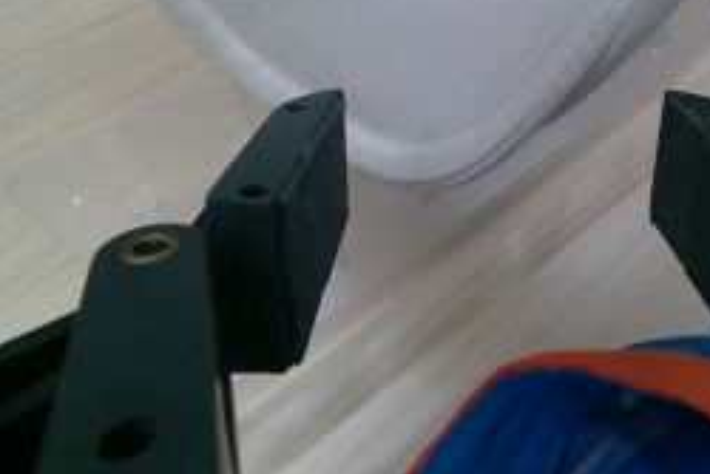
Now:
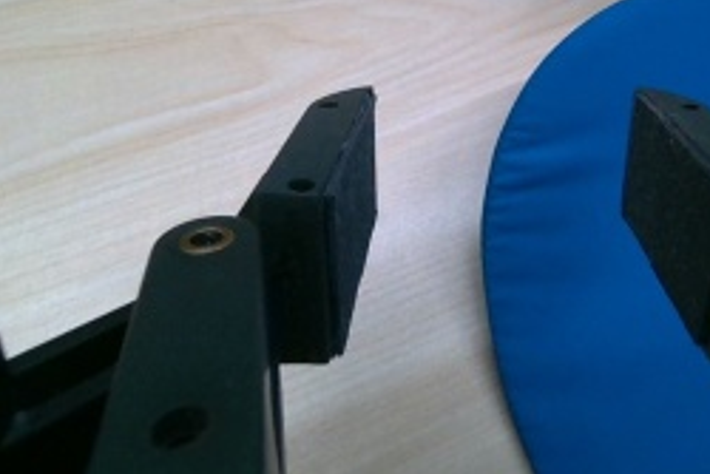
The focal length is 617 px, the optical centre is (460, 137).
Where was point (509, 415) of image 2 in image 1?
out of view
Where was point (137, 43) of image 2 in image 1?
out of view
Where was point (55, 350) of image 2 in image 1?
on the gripper
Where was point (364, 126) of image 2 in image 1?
on the gripper
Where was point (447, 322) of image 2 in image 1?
out of view
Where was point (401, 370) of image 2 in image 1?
out of view
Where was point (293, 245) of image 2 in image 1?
on the gripper
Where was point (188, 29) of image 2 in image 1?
out of view
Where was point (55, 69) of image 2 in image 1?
out of view
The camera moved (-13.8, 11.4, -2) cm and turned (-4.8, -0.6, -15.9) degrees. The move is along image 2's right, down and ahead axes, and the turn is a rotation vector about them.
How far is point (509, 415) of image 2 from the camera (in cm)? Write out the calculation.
Match in image 1: out of view, so can't triangulate
Estimated depth ≈ 13.5 cm
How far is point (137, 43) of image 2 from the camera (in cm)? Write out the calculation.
Match in image 1: out of view, so can't triangulate
Estimated depth ≈ 18.6 cm
